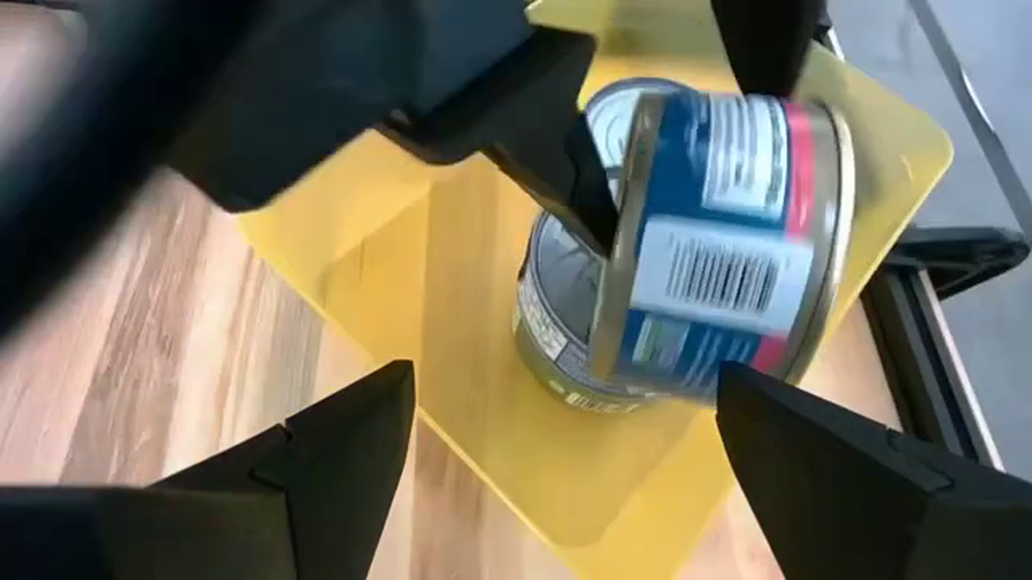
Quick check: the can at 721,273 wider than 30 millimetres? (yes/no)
Yes
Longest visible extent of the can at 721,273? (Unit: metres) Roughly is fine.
It's about 0.07 metres long.
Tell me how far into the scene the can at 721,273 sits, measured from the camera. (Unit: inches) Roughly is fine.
4 inches, roughly.
